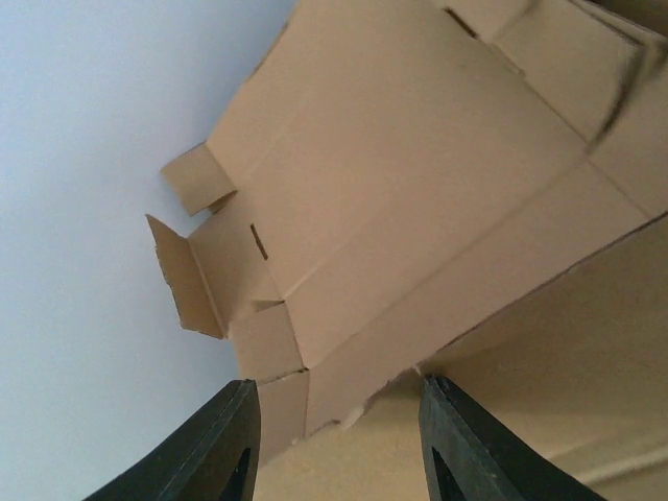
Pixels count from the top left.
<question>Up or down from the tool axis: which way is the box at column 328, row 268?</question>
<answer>Down</answer>
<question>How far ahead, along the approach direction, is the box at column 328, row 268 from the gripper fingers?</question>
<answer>About 13.0 cm</answer>
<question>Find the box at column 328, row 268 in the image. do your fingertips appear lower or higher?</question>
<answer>Lower</answer>
